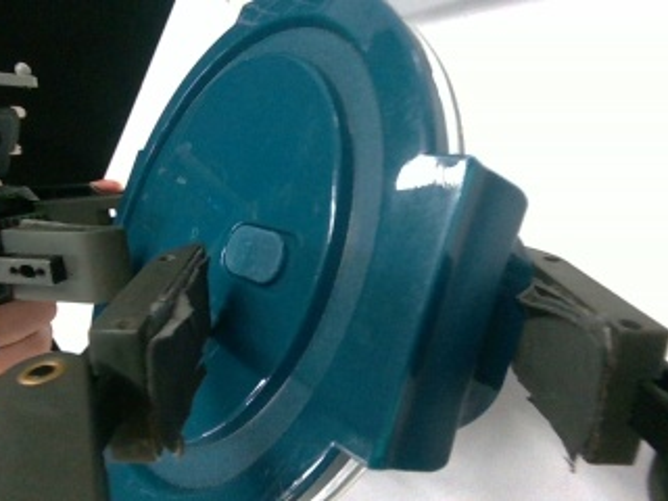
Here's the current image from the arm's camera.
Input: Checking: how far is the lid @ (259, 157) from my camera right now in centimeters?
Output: It's roughly 9.7 centimetres from the lens.
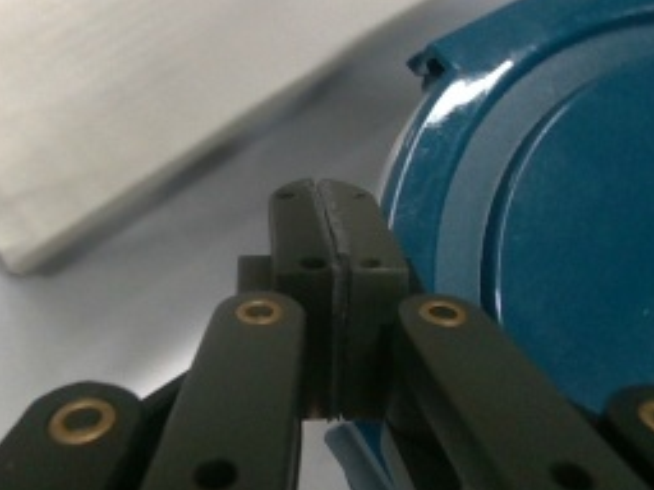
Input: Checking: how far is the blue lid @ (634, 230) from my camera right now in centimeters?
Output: It's roughly 12.7 centimetres from the lens.
